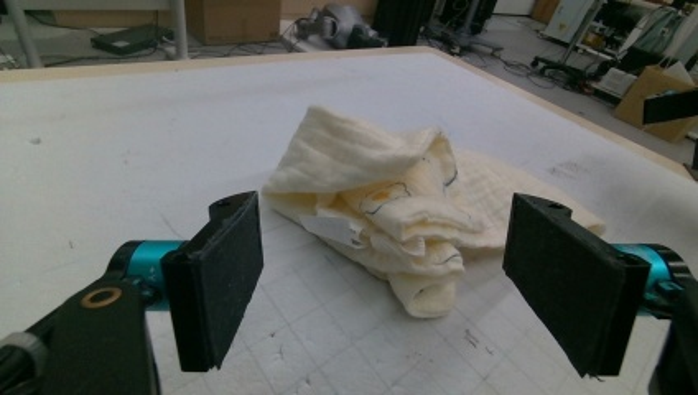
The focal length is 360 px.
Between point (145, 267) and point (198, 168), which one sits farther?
point (198, 168)

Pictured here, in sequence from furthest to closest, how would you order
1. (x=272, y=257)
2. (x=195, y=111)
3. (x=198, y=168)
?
1. (x=195, y=111)
2. (x=198, y=168)
3. (x=272, y=257)

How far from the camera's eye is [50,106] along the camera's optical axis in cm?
26.0

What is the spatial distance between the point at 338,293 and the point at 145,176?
0.14 meters

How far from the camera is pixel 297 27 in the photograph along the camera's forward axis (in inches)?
98.30

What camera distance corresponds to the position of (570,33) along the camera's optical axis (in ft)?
12.72

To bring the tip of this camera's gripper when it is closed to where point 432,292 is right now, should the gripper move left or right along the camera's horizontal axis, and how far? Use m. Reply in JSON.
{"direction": "right", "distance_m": 0.031}

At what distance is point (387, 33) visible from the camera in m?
2.87

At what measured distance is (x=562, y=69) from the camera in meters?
3.03

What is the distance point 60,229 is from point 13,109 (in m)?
0.14

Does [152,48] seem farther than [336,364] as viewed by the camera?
Yes

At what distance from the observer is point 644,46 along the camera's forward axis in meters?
2.91

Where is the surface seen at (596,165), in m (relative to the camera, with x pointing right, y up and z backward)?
(0.254, 0.033, -0.364)

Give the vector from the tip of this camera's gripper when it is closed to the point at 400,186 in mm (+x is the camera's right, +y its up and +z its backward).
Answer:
(17, 13, -68)

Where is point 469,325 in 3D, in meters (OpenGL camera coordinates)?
(0.062, -0.065, -0.182)

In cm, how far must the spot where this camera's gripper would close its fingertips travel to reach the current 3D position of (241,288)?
4.7

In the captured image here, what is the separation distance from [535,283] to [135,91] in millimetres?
329

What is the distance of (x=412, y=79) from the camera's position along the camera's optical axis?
0.45 metres

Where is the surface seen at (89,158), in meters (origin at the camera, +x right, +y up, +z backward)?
(-0.164, 0.025, -0.224)

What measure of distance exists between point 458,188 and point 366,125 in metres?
0.07

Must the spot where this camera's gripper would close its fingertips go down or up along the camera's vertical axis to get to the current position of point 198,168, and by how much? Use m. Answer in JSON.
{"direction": "up", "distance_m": 0.027}

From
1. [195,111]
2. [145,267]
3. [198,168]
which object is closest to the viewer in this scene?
[145,267]

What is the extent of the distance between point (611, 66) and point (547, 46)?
1234 mm

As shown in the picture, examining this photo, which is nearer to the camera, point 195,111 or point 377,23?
point 195,111

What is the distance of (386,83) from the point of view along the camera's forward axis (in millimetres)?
425

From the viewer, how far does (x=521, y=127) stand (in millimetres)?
401

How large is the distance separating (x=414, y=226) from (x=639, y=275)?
0.10 metres
